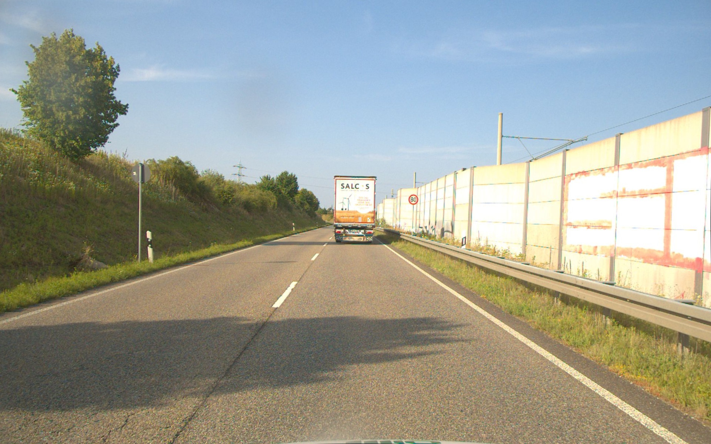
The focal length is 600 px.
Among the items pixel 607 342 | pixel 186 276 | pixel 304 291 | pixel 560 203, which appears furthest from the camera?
pixel 560 203

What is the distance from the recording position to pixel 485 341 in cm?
759

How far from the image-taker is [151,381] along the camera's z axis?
561 cm

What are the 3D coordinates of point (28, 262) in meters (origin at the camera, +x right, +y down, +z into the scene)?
(-8.59, 1.08, 15.44)

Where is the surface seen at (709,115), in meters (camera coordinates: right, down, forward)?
(8.93, -2.51, 15.32)

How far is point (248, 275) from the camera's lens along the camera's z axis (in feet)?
53.1

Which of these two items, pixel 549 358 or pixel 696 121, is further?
pixel 696 121

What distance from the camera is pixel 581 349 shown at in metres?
7.20

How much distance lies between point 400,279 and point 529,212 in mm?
16354

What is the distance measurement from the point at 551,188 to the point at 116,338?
22.8 meters

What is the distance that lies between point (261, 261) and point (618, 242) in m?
12.3

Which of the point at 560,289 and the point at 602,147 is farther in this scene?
the point at 602,147

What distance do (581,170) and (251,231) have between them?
3438cm

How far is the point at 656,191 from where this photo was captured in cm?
1787

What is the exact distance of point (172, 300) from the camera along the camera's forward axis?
11028 mm

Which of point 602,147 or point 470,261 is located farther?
point 602,147

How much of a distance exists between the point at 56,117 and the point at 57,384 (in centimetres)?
2596

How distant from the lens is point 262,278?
15.2m

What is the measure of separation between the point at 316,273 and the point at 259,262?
15.2ft

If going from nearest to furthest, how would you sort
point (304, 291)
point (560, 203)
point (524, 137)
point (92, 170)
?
point (304, 291) < point (560, 203) < point (92, 170) < point (524, 137)

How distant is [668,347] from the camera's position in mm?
6791

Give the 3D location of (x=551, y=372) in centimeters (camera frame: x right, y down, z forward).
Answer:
(193, 149, 608)

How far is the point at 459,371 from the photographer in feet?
20.2
